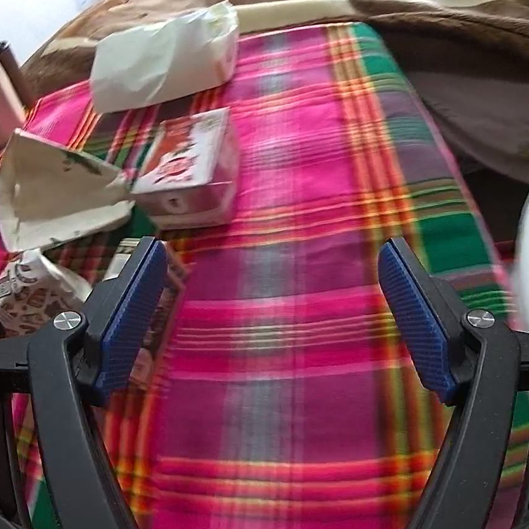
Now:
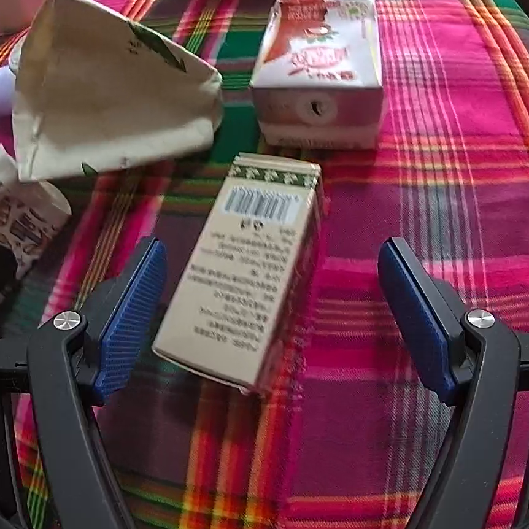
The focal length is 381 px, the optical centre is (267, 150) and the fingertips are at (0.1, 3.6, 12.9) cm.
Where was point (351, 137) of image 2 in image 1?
[207, 218]
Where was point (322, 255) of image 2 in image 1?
[185, 300]
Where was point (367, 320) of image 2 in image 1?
[211, 340]
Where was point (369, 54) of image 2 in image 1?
[209, 159]
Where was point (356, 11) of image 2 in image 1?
[211, 123]
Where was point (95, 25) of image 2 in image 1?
[42, 154]
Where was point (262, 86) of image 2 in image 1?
[138, 192]
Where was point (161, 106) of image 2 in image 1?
[90, 203]
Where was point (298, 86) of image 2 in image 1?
[158, 190]
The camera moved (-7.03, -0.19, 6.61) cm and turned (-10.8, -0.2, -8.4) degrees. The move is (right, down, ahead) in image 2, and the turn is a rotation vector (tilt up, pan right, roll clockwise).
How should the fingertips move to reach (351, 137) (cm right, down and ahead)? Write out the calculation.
In image 1: (207, 218)
Lens distortion: small
Corrected for the turn = (207, 218) rotated by (10.8, 0.2, 8.4) degrees = (205, 136)
Shift in x = 205 − 351 = -146 px
Pixels from centre = 205 − 267 = -62 px
Depth = (focal length × move right − pixels from centre × move ahead) / shift = (381 × (-7.03) − (-62) × 6.61) / (-146) = (-2678.43 − (-409.82)) / (-146) = -2268.61 / (-146) = 15.5 cm
Right of the camera = (x − centre x) × depth / focal length = (351 − 267) × 15.5 / 381 = 3.4 cm
Down from the camera = (y − centre y) × depth / focal length = (137 − 150) × 15.5 / 381 = -0.5 cm
From the fingertips = (right, down, depth) − fingertips = (3.4, -0.5, 15.5) − (0.1, 3.6, 12.9) = (3.3, -4.1, 2.6) cm
Between the fingers? no
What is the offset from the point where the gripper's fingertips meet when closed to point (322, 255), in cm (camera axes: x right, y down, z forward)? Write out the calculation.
In image 1: (185, 300)
Lens distortion: too large to triangulate
Estimated depth ≈ 13.1 cm
Right of the camera ≈ 2.0 cm
Down from the camera ≈ 3.8 cm
From the fingertips = (right, down, depth) − fingertips = (2.0, 3.8, 13.1) − (0.1, 3.6, 12.9) = (1.9, 0.2, 0.2) cm
Between the fingers? yes
